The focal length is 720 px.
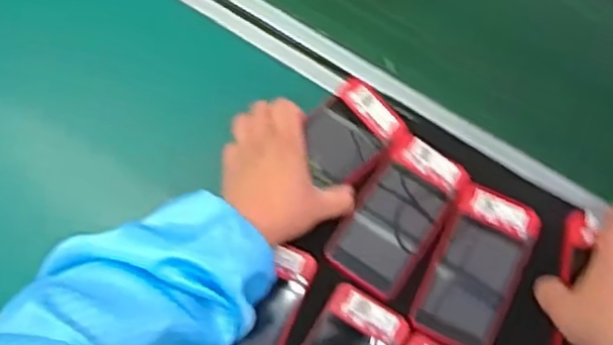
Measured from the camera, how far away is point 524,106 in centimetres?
65.6

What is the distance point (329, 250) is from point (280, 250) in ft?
0.122

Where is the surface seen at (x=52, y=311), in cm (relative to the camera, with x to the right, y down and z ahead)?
(-12.5, 6.8, 36.0)

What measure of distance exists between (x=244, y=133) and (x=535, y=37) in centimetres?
27.6

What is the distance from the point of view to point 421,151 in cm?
56.6

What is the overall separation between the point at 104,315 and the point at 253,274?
3.64 inches

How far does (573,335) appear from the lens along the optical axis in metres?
0.486

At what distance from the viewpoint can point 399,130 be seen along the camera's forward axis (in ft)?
1.879

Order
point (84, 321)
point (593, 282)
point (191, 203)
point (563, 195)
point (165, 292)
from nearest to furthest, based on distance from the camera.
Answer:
1. point (84, 321)
2. point (165, 292)
3. point (191, 203)
4. point (593, 282)
5. point (563, 195)

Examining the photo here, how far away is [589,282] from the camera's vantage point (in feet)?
1.671

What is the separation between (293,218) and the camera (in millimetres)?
527

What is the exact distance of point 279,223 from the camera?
52.1 cm

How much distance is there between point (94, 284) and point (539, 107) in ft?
1.413

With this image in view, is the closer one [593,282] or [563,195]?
[593,282]

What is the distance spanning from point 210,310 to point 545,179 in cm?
30.3

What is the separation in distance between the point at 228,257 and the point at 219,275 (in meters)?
0.012

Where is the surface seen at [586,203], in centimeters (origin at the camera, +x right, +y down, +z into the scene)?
(21.7, 2.4, 55.9)

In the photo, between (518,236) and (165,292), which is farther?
(518,236)

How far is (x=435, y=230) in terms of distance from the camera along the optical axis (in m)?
0.557

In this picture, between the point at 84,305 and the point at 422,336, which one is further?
the point at 422,336

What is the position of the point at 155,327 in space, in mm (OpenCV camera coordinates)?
(-81, 83, 392)

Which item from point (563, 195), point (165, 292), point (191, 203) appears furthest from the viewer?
point (563, 195)

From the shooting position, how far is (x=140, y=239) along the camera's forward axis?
41.8 centimetres
